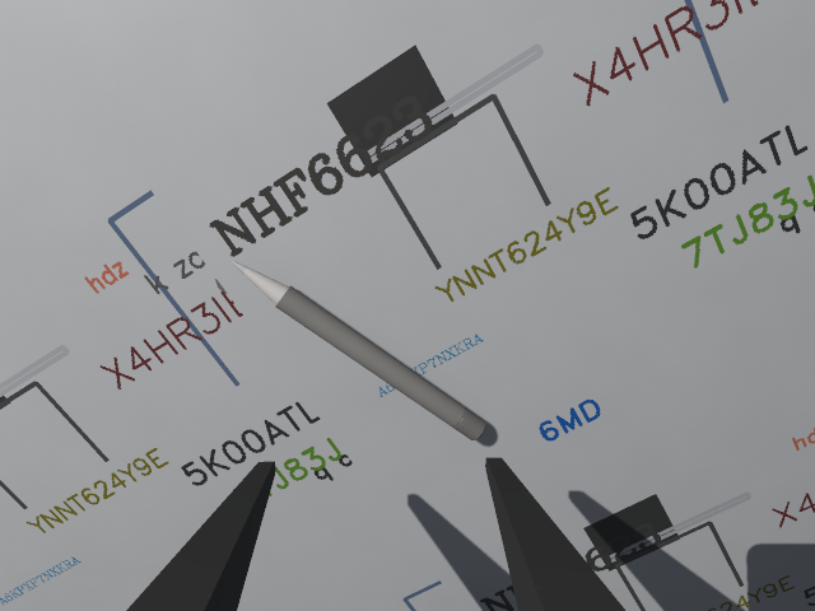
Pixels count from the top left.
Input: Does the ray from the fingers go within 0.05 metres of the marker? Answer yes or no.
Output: yes
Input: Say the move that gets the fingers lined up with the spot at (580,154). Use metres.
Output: Shift 0.081 metres to the right and 0.102 metres up.
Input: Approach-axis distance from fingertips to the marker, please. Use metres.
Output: 0.049 metres from the fingertips.
